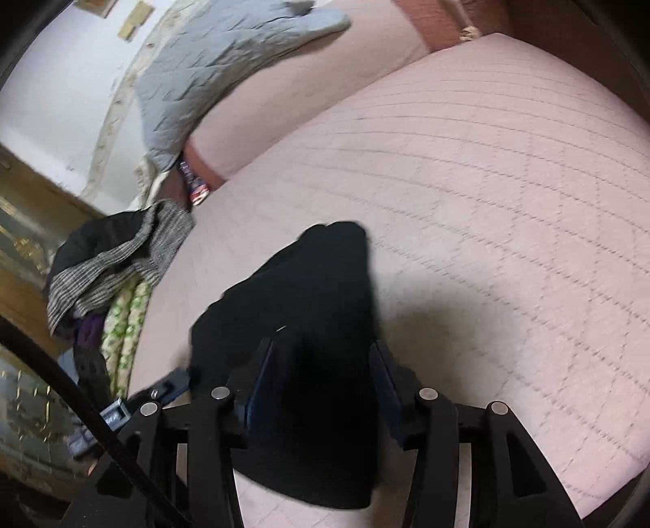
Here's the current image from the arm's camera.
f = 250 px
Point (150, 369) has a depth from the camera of 16.9 in.
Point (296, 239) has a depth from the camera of 11.2 in.
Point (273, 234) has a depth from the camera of 12.7 in.
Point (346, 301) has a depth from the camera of 7.4 in.
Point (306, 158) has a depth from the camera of 14.3 in.
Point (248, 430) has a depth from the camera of 2.6 in.
